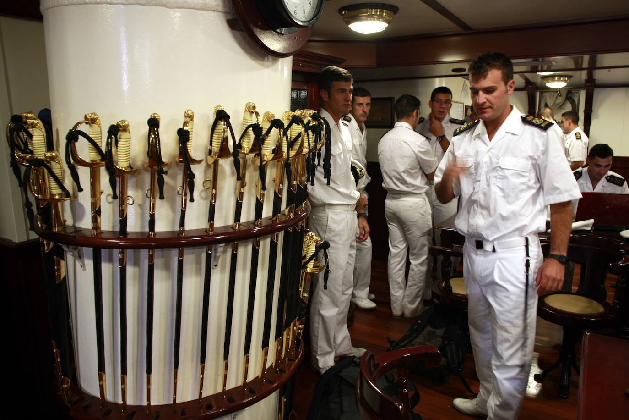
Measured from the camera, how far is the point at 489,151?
2088 millimetres

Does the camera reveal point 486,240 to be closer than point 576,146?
Yes

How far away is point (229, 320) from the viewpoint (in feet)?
4.28

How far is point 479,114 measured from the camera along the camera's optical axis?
81.4 inches

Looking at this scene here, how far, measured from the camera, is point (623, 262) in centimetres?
258

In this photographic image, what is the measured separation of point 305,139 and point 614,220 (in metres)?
3.08

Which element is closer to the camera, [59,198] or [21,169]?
[59,198]

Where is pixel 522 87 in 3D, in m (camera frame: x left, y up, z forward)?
(-3.83, 2.25, 8.45)

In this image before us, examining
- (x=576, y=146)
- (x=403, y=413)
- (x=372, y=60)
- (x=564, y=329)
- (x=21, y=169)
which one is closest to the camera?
(x=403, y=413)

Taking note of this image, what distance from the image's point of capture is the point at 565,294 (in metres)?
2.81

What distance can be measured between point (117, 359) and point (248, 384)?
39 centimetres

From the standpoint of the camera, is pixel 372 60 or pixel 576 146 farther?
pixel 576 146

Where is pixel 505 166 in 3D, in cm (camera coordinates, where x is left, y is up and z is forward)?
(-84, 19, 201)

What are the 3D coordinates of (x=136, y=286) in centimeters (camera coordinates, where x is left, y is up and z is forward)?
(48, -20, 123)

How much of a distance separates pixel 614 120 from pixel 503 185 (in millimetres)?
8071

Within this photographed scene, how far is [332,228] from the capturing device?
8.47 feet

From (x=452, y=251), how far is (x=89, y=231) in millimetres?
2197

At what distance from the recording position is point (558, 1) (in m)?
3.15

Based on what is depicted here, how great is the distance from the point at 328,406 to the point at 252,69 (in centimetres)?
154

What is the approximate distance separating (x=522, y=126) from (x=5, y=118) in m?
2.12

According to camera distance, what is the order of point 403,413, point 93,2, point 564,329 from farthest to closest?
1. point 564,329
2. point 93,2
3. point 403,413

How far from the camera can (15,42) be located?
176cm

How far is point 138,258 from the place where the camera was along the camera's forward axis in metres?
1.21
